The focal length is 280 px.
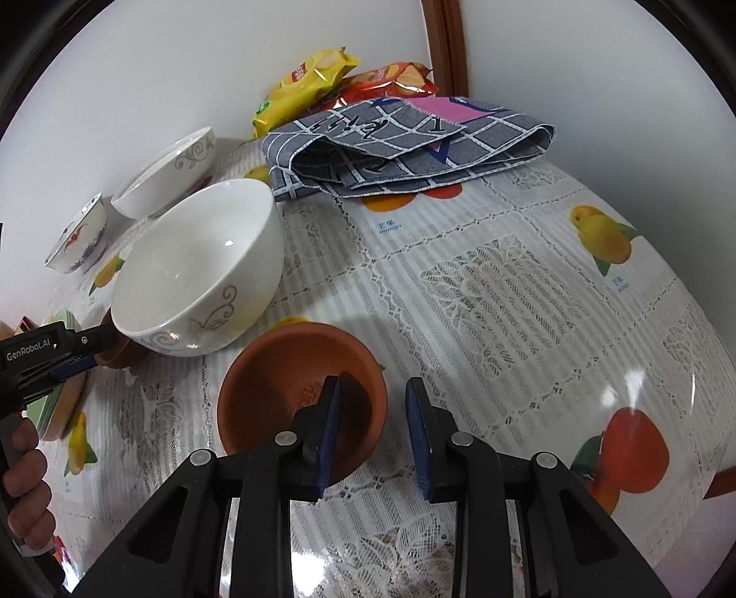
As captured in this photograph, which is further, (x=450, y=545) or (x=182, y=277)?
(x=182, y=277)

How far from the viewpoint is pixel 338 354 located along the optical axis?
11.7 centimetres

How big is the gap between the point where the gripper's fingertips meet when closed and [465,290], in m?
0.074

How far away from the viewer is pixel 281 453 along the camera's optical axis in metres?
0.069

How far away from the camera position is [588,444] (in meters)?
0.094

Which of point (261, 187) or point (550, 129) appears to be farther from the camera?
point (550, 129)

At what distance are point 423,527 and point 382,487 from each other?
0.084 feet

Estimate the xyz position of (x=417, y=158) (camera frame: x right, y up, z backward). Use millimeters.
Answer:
(37, 129, -209)

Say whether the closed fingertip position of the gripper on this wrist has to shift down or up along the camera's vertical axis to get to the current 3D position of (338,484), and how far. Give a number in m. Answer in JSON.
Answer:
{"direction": "down", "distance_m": 0.037}

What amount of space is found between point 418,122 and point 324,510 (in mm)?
314

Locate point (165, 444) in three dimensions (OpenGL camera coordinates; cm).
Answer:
(-12.6, -7.9, -12.4)

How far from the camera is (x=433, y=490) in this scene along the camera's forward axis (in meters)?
0.058

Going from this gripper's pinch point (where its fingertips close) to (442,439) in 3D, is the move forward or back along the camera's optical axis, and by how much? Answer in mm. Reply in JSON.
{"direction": "back", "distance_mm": 55}

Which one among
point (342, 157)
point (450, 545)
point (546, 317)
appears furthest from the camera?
point (342, 157)

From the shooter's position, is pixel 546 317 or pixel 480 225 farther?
pixel 480 225

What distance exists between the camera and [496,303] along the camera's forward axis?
14.4 centimetres

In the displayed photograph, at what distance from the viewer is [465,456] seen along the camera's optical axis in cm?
6.5

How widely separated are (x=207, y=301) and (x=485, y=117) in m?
0.290

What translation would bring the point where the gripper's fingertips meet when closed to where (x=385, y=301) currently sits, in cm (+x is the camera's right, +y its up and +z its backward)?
(0.5, 4.3, -2.8)

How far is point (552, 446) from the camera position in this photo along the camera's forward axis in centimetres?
9.9

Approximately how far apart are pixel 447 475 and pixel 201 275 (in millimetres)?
197

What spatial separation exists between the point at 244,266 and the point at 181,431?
0.107m

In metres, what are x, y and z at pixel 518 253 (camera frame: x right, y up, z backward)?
(0.093, 0.039, -0.162)

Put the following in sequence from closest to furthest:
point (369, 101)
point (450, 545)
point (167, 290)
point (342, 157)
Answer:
point (450, 545) < point (167, 290) < point (342, 157) < point (369, 101)

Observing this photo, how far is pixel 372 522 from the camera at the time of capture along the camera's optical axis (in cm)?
9.5

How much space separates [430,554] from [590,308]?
0.153m

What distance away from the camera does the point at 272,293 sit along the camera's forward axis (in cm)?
14.6
